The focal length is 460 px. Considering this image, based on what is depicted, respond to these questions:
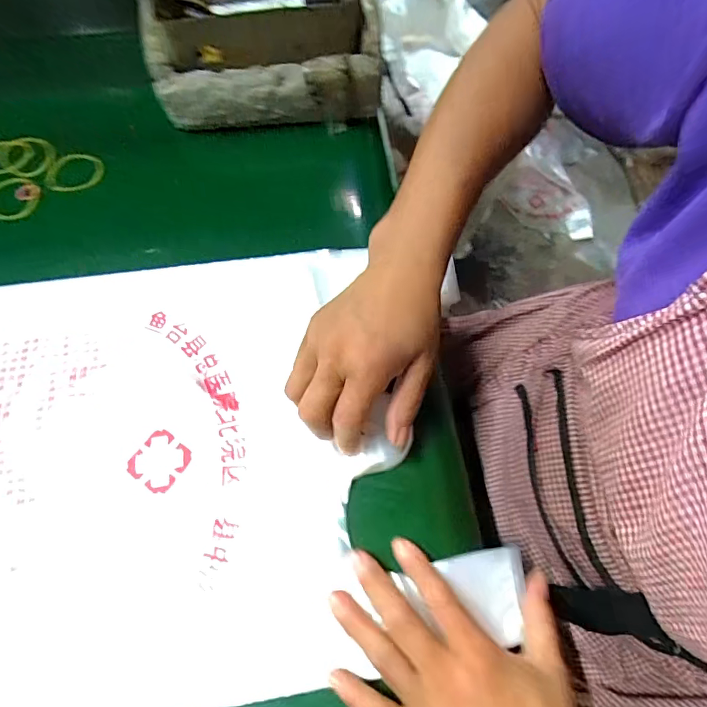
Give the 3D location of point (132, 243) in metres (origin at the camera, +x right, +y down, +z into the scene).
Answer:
(-0.273, -0.132, 0.593)

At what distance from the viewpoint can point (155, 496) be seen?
0.307m

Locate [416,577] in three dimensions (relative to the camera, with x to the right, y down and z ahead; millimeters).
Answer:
(39, 139, 274)

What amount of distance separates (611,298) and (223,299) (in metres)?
0.329

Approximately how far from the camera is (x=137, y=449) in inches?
12.55

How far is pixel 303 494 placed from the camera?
305mm

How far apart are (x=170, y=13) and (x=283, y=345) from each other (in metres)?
0.338

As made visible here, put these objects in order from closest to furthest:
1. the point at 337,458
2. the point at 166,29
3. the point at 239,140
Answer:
the point at 337,458 < the point at 166,29 < the point at 239,140

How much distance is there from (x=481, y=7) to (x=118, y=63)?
1234 mm

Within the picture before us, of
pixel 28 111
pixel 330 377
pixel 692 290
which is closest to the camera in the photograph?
pixel 692 290

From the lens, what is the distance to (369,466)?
0.310 m

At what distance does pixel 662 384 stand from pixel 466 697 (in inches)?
7.47

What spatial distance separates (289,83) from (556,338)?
31.6 centimetres

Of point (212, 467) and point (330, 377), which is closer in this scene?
point (330, 377)

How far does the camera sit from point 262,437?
0.320 metres

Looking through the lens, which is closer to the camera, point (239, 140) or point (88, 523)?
point (88, 523)

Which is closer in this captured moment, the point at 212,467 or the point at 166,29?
the point at 212,467

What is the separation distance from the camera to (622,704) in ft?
1.130

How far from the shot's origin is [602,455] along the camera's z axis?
0.859 ft

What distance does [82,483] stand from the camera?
0.311m

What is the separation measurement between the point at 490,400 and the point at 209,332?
266 millimetres

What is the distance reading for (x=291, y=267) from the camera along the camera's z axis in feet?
1.221

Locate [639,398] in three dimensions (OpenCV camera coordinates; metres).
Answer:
(0.150, 0.025, 0.233)
